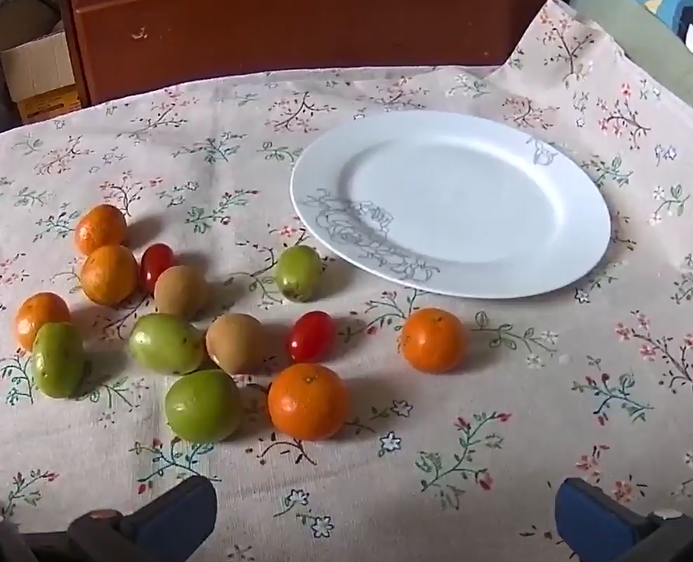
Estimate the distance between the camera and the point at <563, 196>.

roughly 33.5 cm

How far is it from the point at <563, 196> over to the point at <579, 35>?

roughly 17.3 cm

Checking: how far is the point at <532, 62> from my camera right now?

roughly 43.8 cm

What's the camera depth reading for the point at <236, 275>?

roughly 28.7 cm

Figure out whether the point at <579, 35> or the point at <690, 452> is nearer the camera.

the point at <690, 452>

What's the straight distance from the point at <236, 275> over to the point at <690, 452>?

roughly 25.6 cm

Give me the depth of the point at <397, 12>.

roughly 43.1 cm

